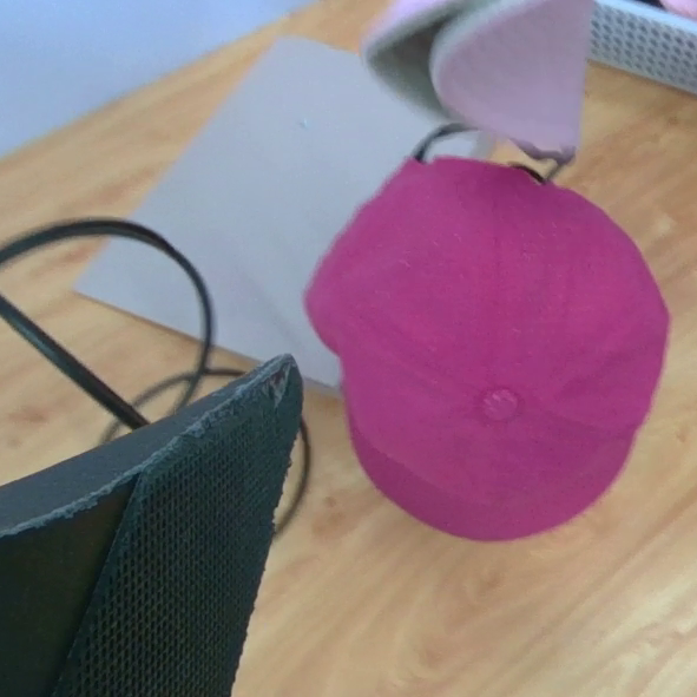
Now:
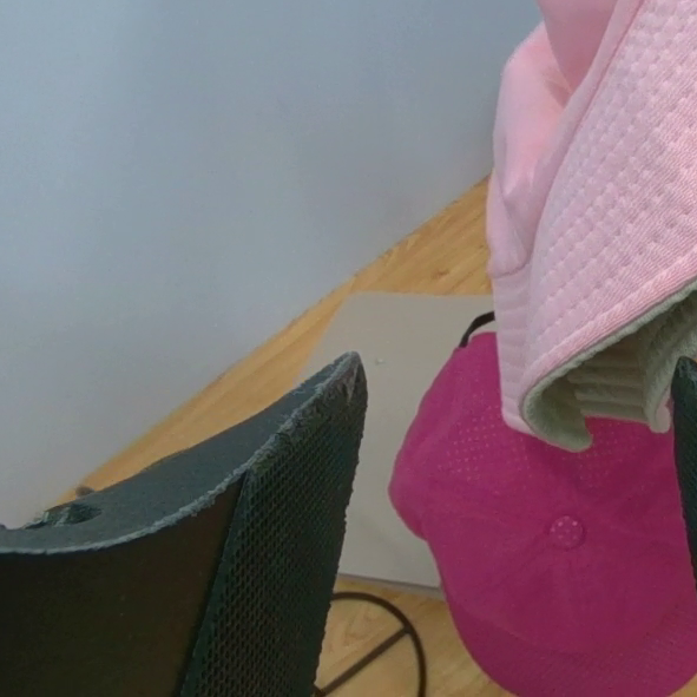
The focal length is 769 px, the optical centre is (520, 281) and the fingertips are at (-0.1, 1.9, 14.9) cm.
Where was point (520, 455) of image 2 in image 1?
[468, 317]
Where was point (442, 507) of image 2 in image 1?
[367, 346]
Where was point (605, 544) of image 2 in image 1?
[539, 423]
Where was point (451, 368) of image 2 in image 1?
[401, 187]
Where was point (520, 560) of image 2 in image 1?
[443, 420]
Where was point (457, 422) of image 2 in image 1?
[403, 261]
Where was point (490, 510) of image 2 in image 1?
[421, 364]
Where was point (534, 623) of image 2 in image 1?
[445, 473]
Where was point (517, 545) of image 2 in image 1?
[443, 406]
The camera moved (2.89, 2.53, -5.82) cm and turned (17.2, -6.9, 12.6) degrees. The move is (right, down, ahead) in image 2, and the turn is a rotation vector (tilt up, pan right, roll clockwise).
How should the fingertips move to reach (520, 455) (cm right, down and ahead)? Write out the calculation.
Same point in image 1: (468, 317)
Lens distortion: small
Without the rotation = (468, 317) rotated by (-17.2, 6.9, -12.6) degrees = (597, 558)
Shift in y = 558 - 455 = 103 px
Pixels from centre = 558 - 281 = 277 px
Depth = (focal length * move down - pixels from centre * move ahead) / shift = (769 * 2.53 - 277 * (-5.82)) / 103 = (1945.57 - (-1612.14)) / 103 = 3557.71 / 103 = 34.5 cm
Right of the camera = (x - centre x) * depth / focal length = (520 - 520) * 34.5 / 769 = 0.0 cm
Down from the camera = (y - centre y) * depth / focal length = (455 - 281) * 34.5 / 769 = 7.8 cm
From the fingertips = (right, down, depth) - fingertips = (0.0, 7.8, 34.5) - (-0.1, 1.9, 14.9) = (0.1, 5.9, 19.6) cm
Between the fingers? no
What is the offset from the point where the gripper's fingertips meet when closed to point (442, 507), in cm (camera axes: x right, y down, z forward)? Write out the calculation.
Same point in image 1: (367, 346)
Lens distortion: small
Without the rotation = (367, 346) rotated by (-17.2, 6.9, -12.6) degrees = (499, 612)
Shift in y = 612 - 507 = 105 px
Pixels from centre = 612 - 281 = 331 px
Depth = (focal length * move down - pixels from centre * move ahead) / shift = (769 * 2.53 - 331 * (-5.82)) / 105 = (1945.57 - (-1926.42)) / 105 = 3871.99 / 105 = 36.9 cm
Right of the camera = (x - centre x) * depth / focal length = (442 - 520) * 36.9 / 769 = -3.7 cm
Down from the camera = (y - centre y) * depth / focal length = (507 - 281) * 36.9 / 769 = 10.8 cm
From the fingertips = (right, down, depth) - fingertips = (-3.7, 10.8, 36.9) - (-0.1, 1.9, 14.9) = (-3.6, 8.9, 22.0) cm
Between the fingers? no
